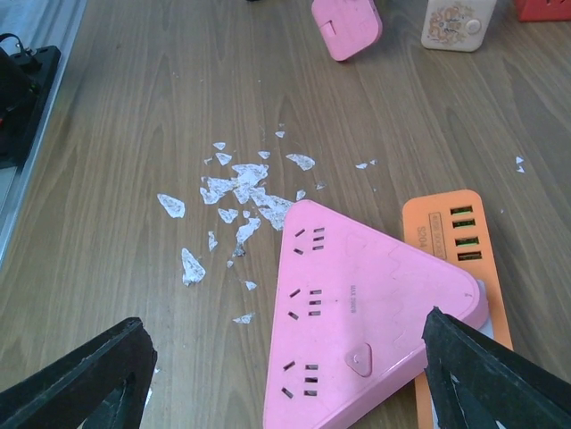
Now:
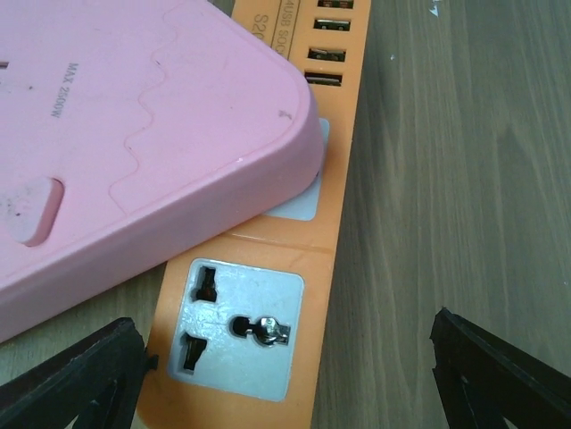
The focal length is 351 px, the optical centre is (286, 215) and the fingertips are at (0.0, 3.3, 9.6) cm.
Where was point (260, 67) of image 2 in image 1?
[446, 273]
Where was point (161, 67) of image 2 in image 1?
[396, 280]
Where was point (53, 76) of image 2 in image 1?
[345, 293]
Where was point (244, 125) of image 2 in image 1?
[449, 304]
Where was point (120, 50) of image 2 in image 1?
[373, 275]
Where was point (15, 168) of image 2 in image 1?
[345, 340]
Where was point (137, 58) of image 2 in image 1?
[383, 278]
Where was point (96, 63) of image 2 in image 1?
[364, 283]
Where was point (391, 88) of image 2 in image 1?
[509, 232]
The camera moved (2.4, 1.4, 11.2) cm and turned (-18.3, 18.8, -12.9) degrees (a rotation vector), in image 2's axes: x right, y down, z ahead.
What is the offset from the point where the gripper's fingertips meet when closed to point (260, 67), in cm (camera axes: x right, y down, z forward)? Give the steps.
Same point in image 1: (446, 273)
Lens distortion: small
Corrected for the turn = (446, 273) rotated by (18.3, -18.8, 12.9) degrees = (317, 179)
Shift in y = 179 - 67 = 112 px
Pixels from centre = 179 - 215 = -36 px
Depth = (focal length * move down - pixels from centre * move ahead) / shift = (351 * 1.4 - (-36) * 11.2) / 112 = (491.4 - (-403.2)) / 112 = 894.6 / 112 = 8.0 cm
Right of the camera = (x - centre x) * depth / focal length = (260 - 286) * 8.0 / 351 = -0.6 cm
Down from the camera = (y - centre y) * depth / focal length = (67 - 215) * 8.0 / 351 = -3.4 cm
From the fingertips = (right, down, depth) - fingertips = (-0.6, -3.4, 8.0) - (0.0, 3.3, 9.6) = (-0.6, -6.7, -1.6) cm
Is that point where the fingertips would close? no
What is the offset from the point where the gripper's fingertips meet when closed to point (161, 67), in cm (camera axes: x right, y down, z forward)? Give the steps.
Same point in image 1: (396, 280)
Lens distortion: small
Corrected for the turn = (396, 280) rotated by (18.3, -18.8, 12.9) degrees = (273, 175)
Shift in x = 273 - 161 = 112 px
Pixels from centre = 273 - 286 = -13 px
Depth = (focal length * move right - pixels from centre * move ahead) / shift = (351 * 2.4 - (-13) * 11.2) / 112 = (842.4 - (-145.6)) / 112 = 988 / 112 = 8.8 cm
Right of the camera = (x - centre x) * depth / focal length = (161 - 286) * 8.8 / 351 = -3.1 cm
Down from the camera = (y - centre y) * depth / focal length = (67 - 215) * 8.8 / 351 = -3.7 cm
From the fingertips = (right, down, depth) - fingertips = (-3.1, -3.7, 8.8) - (0.0, 3.3, 9.6) = (-3.1, -7.0, -0.8) cm
Is that point where the fingertips would close? no
